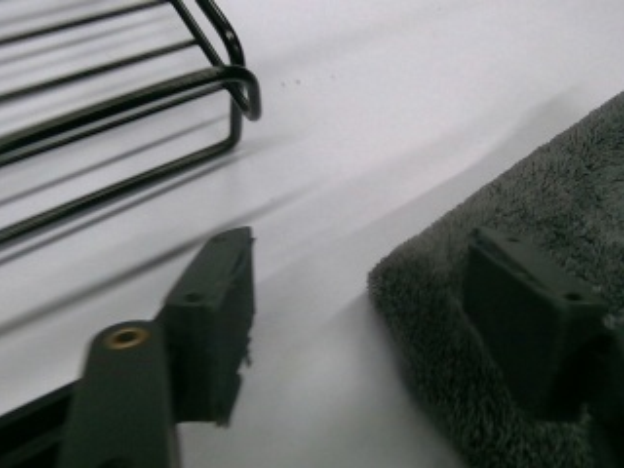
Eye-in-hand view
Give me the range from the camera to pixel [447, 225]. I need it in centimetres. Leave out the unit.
11.4
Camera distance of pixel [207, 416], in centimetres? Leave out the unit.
7.2
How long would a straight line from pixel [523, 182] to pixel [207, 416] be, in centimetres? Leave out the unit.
11.7
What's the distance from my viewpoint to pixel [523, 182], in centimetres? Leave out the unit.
13.6
